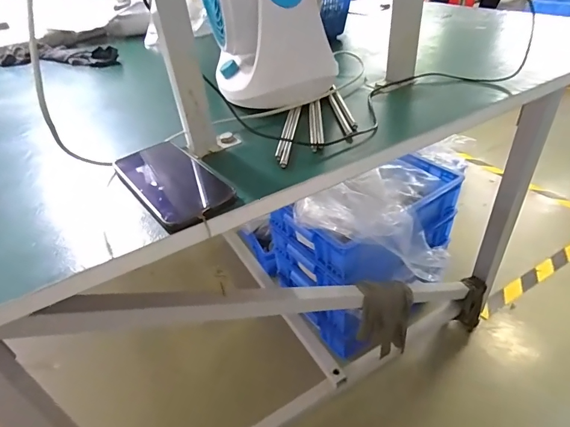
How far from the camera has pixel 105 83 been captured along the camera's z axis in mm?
849

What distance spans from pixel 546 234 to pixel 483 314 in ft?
2.607

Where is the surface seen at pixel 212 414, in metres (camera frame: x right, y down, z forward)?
(-0.217, 0.601, 1.135)

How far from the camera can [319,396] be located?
837 millimetres

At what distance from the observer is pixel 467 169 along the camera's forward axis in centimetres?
162.6

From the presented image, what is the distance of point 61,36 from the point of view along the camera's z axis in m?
1.008

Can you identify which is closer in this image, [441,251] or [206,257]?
[441,251]

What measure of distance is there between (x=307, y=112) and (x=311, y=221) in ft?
1.101

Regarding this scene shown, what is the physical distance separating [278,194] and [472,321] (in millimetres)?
915

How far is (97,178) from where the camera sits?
3.039ft

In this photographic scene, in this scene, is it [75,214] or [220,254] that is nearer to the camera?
[75,214]

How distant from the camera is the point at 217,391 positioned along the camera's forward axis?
45.26 inches

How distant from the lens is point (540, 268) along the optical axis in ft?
4.199

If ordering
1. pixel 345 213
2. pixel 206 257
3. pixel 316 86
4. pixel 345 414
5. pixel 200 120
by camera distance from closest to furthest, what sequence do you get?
1. pixel 200 120
2. pixel 316 86
3. pixel 345 213
4. pixel 345 414
5. pixel 206 257

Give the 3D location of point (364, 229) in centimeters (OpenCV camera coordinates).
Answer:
(17.5, 3.6, 85.4)

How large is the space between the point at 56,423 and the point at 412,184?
2.855 ft

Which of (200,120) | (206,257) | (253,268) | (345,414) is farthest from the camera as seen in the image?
(206,257)

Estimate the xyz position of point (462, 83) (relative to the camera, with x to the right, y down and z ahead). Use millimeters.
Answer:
(266, -195, 587)

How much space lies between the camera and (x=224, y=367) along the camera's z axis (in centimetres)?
116.3

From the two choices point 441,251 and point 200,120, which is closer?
point 200,120

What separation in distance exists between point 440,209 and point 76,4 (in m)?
1.793

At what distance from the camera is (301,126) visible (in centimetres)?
49.4

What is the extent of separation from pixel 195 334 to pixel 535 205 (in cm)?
152.9
